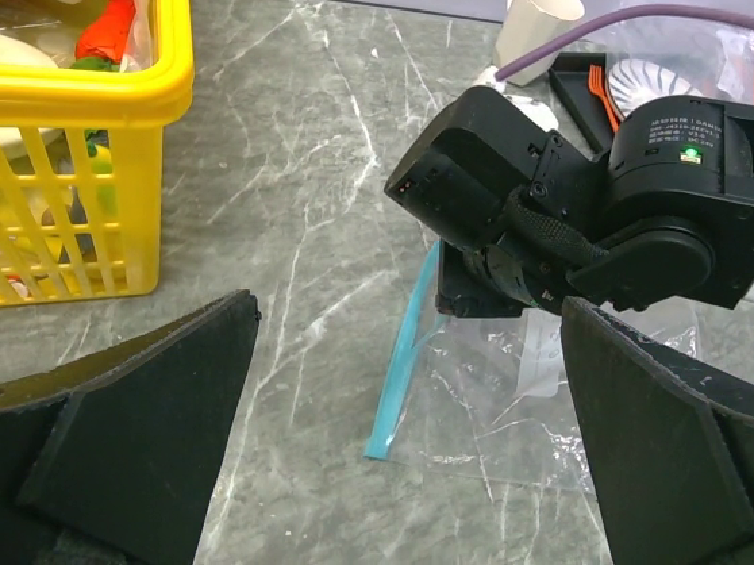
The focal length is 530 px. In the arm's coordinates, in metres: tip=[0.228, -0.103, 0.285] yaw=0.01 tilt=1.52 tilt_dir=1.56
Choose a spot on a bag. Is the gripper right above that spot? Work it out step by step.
Bag: pixel (539, 383)
Spot straight below the gripper: (289, 493)
Offset right in the picture ≈ 0.202 m
Offset up in the picture ≈ 0.104 m
Picture right, in the arm's axes = (cos(yaw), sin(yaw)) = (cos(0.01), sin(0.01)) = (1.000, 0.010)
Picture up, in the arm's axes = (-sin(yaw), cos(yaw)) = (-0.010, 1.000)
Move = offset right * picture right + offset up * picture up = 0.202 * (1.000, 0.010) + 0.104 * (-0.010, 1.000) = (0.201, 0.106) m
New position = tip + move = (0.228, -0.103) + (0.201, 0.106) = (0.429, 0.003) m
Distance to move = sqrt(0.201^2 + 0.106^2) = 0.227 m
Lined up (within 0.02 m)? 0.227 >= 0.02, so no
